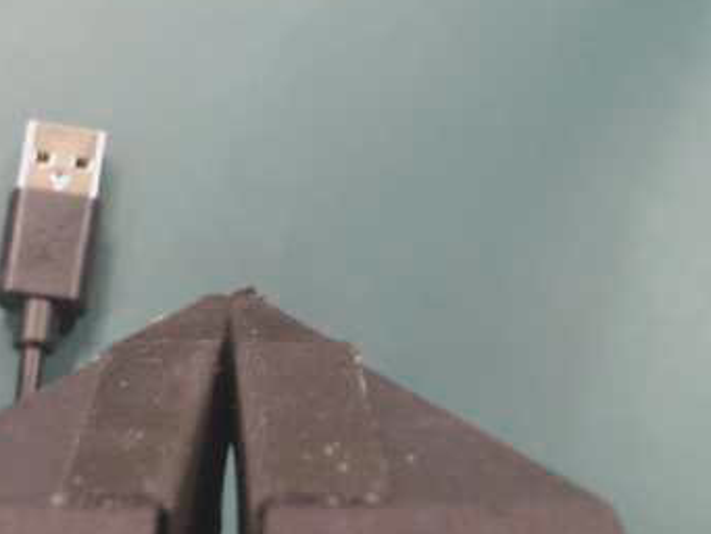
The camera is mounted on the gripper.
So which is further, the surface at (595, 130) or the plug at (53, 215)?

The surface at (595, 130) is the farther one.

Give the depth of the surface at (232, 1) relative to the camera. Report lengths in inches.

Depth: 9.6 in.

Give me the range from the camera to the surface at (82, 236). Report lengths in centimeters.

20.7 cm.

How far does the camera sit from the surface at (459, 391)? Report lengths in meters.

Somewhere near 0.223 m.

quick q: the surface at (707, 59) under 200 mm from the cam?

no

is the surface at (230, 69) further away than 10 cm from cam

yes

